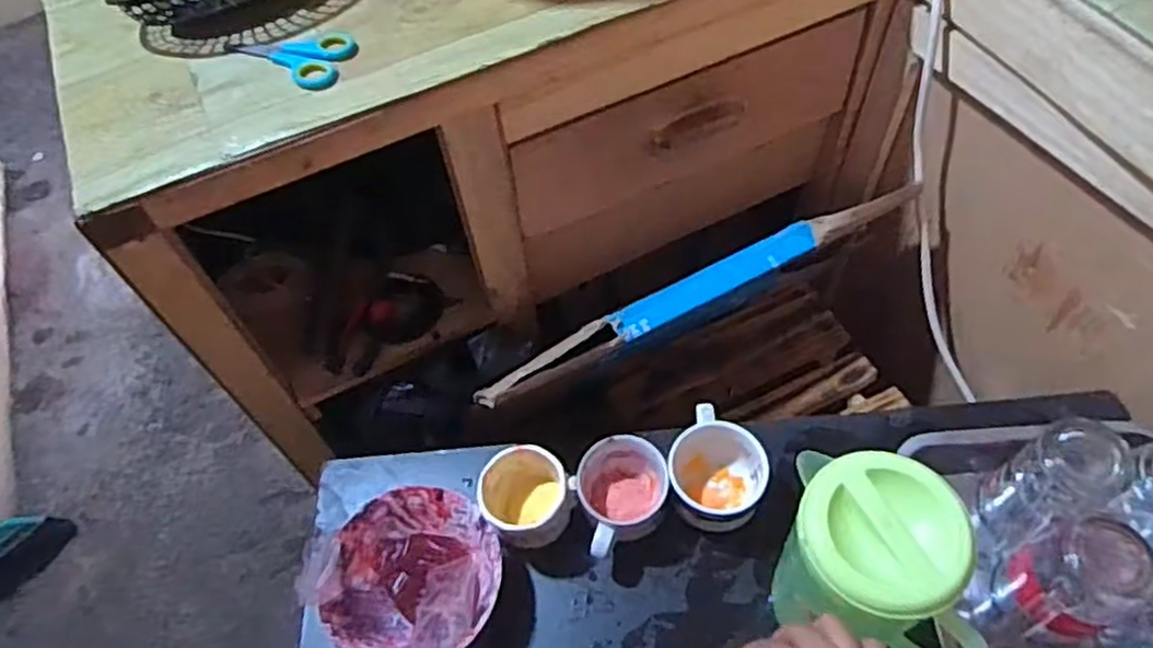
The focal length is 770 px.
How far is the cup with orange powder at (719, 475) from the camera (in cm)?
69.7
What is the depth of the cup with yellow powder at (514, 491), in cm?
69.0
